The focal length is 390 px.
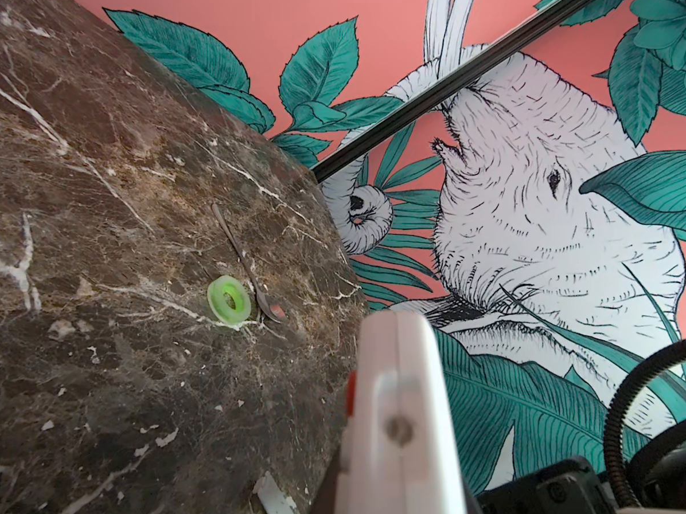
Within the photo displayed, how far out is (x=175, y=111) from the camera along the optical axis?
54.2 cm

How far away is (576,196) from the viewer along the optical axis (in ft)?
2.475

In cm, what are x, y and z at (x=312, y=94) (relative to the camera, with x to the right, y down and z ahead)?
(-5.9, -31.1, 79.1)

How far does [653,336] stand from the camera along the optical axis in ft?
2.187

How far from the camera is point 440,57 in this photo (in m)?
0.834

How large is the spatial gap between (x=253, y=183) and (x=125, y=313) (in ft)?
1.132

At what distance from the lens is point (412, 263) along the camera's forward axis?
2.940 ft

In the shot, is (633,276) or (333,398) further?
(633,276)

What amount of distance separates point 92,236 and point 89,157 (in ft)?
0.266

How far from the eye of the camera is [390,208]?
0.938m

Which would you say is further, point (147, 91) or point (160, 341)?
point (147, 91)

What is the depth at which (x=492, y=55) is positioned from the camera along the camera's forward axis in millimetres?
852

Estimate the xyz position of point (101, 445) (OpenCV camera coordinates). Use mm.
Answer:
(-152, 112, 272)

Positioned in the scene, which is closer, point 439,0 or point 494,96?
point 439,0

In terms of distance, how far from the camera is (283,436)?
16.50 inches

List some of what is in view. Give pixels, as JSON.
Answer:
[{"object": "green ring-shaped roll", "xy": [229, 301]}, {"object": "remote", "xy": [399, 447]}]

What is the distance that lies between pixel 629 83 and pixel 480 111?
31.0cm

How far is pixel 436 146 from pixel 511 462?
0.667 m
